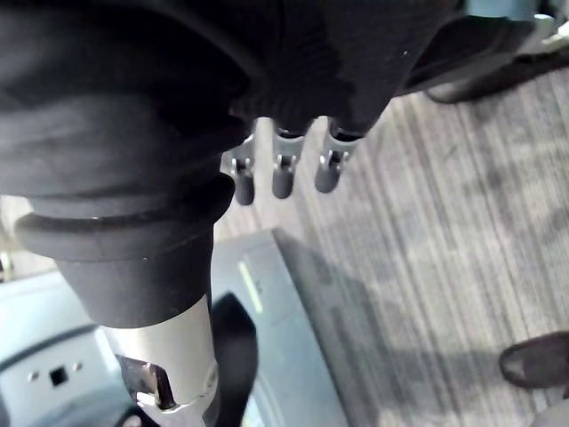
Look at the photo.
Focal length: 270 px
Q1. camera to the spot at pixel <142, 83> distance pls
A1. 37 millimetres

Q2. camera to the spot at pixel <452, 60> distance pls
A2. 87 millimetres

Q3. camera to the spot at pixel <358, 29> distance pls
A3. 51 millimetres

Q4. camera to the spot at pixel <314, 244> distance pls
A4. 631 millimetres

